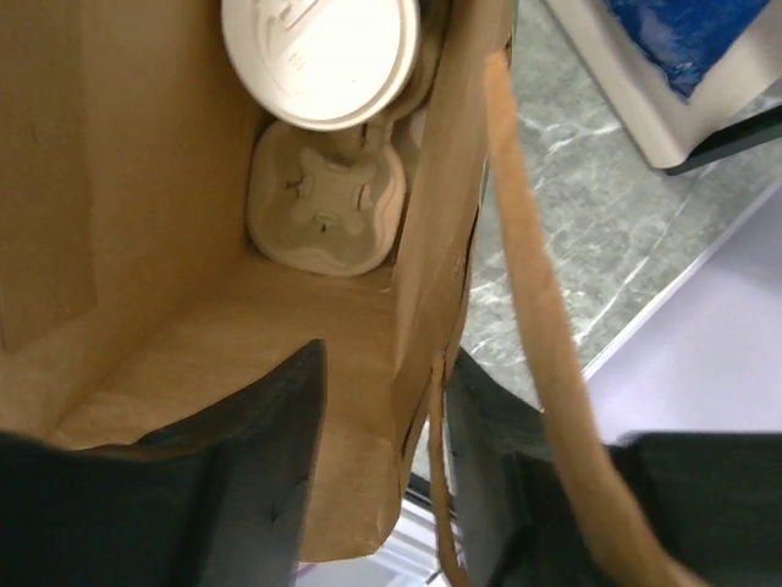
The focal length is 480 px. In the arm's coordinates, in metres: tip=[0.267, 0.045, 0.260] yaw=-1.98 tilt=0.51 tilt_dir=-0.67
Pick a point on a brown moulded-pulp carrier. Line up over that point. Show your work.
Brown moulded-pulp carrier: pixel (324, 202)
Spot straight below the gripper: (357, 224)
Error right in the image: about -0.021 m
Error up in the image: about 0.013 m
Image right, in the arm's axes = (cos(yaw), sin(yaw)) = (cos(-1.98), sin(-1.98)) = (-0.398, -0.917)
Image up, in the arm's axes = (-sin(yaw), cos(yaw)) = (0.917, -0.398)
Move = error right * image right + error up * image up = -0.021 * (-0.398, -0.917) + 0.013 * (0.917, -0.398) = (0.020, 0.014) m
Goal = tip + move = (0.267, 0.045) + (0.020, 0.014) = (0.287, 0.059) m
Distance to move = sqrt(0.020^2 + 0.014^2) = 0.024 m
Lined up before the move (within 0.02 m)? 0.024 >= 0.02, so no
